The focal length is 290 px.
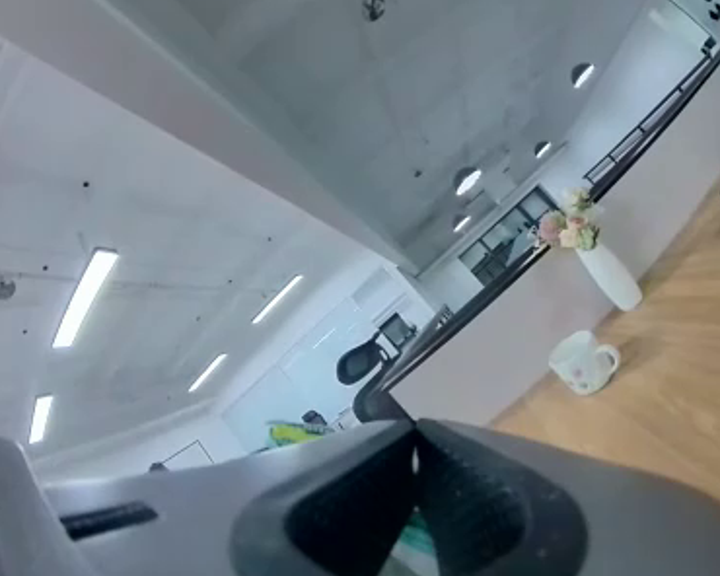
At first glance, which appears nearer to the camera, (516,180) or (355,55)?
(355,55)

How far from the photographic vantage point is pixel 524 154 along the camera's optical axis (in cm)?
492.9

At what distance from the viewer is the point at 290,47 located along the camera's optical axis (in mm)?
2230

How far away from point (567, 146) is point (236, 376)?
8.181 metres

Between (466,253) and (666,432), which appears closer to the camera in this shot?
(666,432)

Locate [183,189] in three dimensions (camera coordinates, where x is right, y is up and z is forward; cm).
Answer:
(-195.5, 104.1, 299.5)

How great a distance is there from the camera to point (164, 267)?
3.635 meters

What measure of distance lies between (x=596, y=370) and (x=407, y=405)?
1.516 ft

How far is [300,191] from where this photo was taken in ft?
6.036

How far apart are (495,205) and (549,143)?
1808mm

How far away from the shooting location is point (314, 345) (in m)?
5.462

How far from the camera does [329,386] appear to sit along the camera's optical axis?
527.8cm

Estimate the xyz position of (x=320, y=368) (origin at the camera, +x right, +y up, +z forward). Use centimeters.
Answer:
(-74.9, -147.4, 537.5)

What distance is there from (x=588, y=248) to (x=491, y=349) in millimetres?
336

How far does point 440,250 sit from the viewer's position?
5.321 m

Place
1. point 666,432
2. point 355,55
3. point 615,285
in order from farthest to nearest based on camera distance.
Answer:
point 355,55
point 615,285
point 666,432

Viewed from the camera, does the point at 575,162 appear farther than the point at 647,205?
Yes

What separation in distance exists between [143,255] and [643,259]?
4.327 m

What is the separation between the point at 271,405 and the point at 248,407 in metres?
0.566

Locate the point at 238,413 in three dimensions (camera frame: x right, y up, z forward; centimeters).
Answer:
(-252.8, -253.5, 574.6)

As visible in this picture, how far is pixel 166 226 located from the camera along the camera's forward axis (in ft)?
10.521

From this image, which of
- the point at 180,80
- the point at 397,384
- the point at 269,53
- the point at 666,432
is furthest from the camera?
the point at 269,53

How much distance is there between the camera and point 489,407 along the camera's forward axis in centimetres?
66.6
